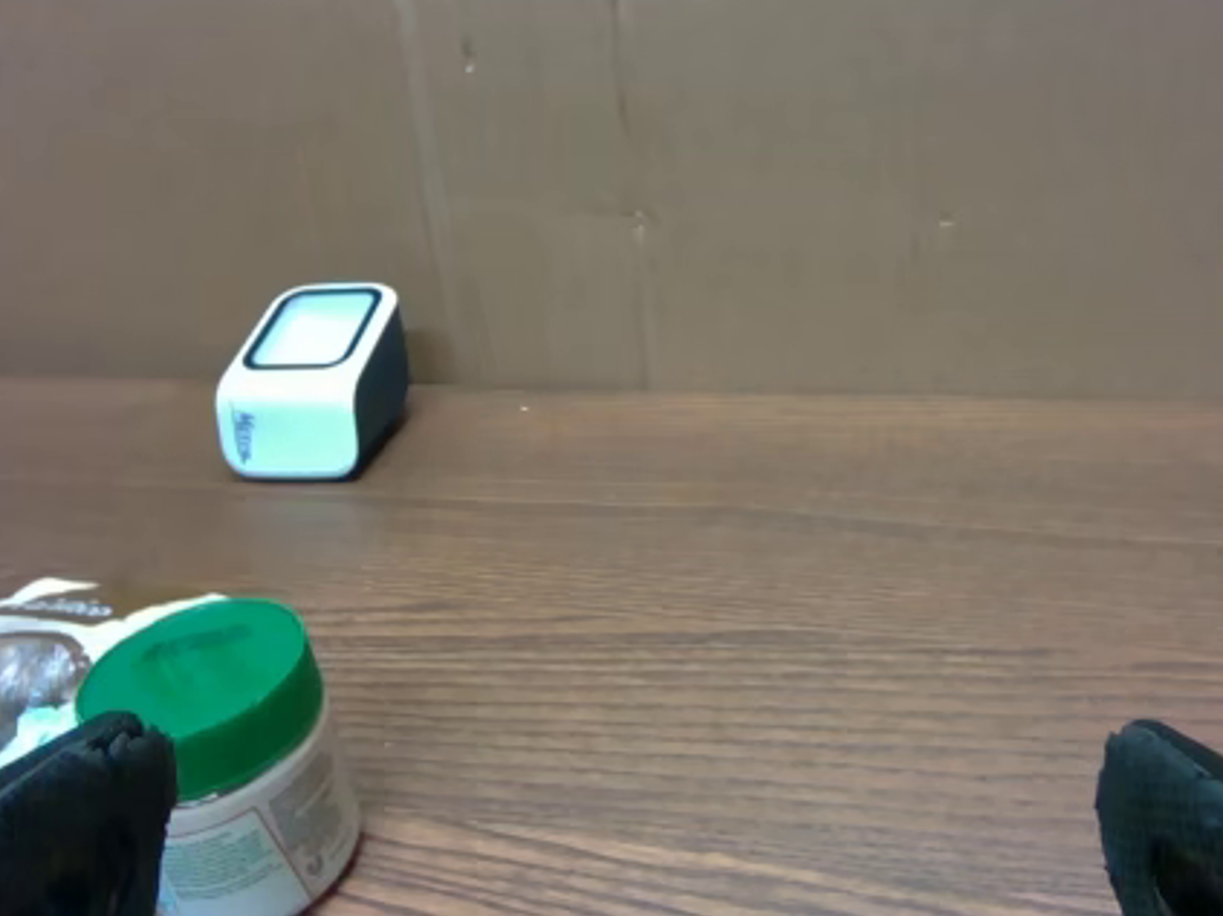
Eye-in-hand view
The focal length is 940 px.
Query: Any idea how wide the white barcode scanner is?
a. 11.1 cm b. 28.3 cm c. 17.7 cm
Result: a
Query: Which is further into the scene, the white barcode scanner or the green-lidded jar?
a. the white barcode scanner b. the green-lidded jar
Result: a
